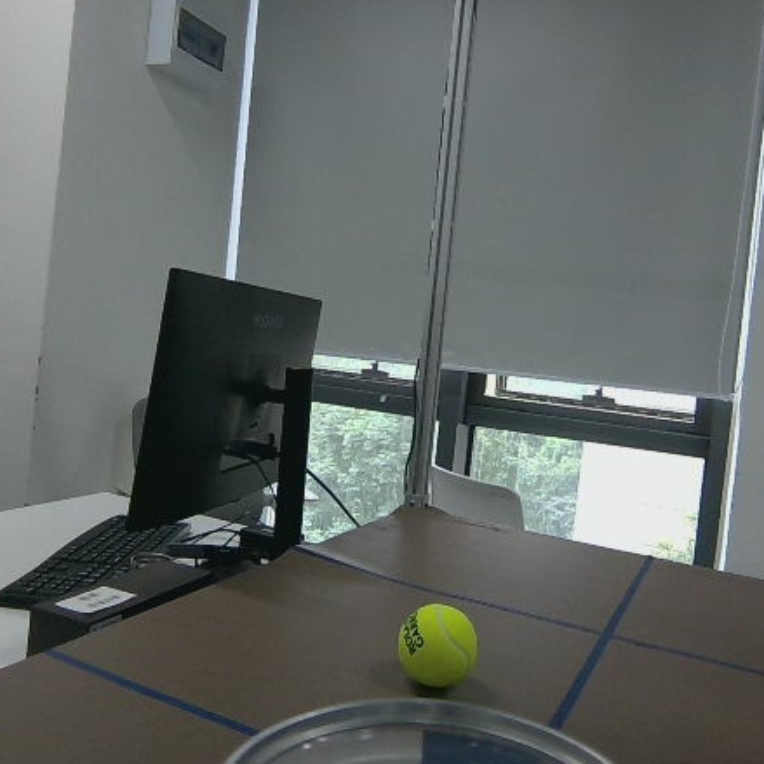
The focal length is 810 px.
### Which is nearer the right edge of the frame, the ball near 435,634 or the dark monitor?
the ball

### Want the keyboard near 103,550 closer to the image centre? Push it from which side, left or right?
left

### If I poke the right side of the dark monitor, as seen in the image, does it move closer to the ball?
no

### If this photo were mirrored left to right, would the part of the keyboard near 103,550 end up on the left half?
no

